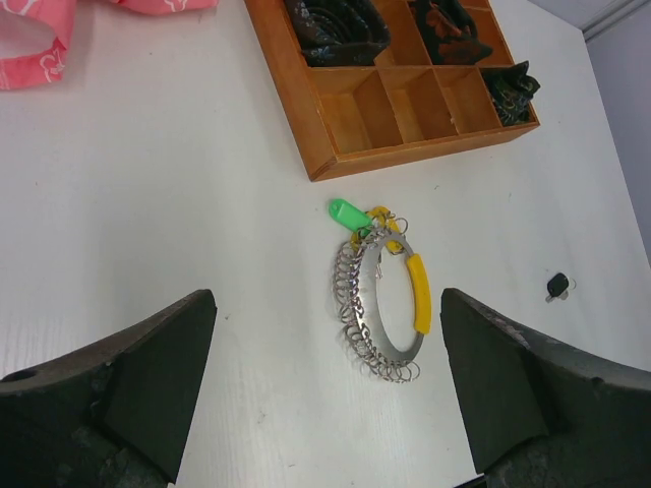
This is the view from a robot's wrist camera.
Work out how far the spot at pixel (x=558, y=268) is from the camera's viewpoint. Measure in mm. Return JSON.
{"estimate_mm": 549}
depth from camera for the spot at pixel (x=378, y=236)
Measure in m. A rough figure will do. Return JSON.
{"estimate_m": 0.39}
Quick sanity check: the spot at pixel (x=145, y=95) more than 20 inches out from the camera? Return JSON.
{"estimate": false}
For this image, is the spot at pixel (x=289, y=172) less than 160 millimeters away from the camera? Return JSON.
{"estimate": false}
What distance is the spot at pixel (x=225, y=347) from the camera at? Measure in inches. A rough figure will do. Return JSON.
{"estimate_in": 12}
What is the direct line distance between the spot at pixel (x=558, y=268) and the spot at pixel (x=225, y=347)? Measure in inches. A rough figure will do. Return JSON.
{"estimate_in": 19}
